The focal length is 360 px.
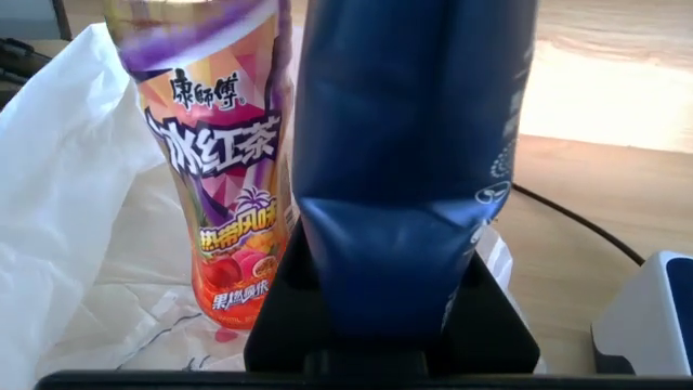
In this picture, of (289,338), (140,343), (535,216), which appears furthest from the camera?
(535,216)

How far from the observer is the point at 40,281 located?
16.6 cm

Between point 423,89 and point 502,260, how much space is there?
0.161 metres

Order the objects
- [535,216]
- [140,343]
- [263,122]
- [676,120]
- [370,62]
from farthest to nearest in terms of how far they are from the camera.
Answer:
1. [676,120]
2. [535,216]
3. [140,343]
4. [263,122]
5. [370,62]

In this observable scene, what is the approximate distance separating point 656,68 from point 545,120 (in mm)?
105

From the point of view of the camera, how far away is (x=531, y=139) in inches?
16.36

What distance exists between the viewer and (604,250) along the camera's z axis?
0.271 meters

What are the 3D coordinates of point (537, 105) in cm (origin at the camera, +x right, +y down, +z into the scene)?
(21.4, -9.7, 39.8)

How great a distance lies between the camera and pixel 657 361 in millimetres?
143

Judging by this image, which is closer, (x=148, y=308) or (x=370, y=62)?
(x=370, y=62)

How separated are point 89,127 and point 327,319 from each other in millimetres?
201

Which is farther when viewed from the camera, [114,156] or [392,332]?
[114,156]

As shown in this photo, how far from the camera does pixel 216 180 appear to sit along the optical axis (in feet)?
0.469

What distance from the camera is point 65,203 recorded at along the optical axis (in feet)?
0.620

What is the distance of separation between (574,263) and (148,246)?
29.8 centimetres

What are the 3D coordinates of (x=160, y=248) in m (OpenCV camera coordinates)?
(-0.123, 0.037, 0.235)

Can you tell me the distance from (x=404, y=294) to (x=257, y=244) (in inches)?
4.79

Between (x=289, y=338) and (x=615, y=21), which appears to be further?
(x=615, y=21)

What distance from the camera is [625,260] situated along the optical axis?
0.263 m

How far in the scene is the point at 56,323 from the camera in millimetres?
170

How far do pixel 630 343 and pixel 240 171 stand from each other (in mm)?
192

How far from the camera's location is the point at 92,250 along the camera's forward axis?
0.204 m

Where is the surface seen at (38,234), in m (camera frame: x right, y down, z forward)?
(-0.147, 0.020, 0.170)
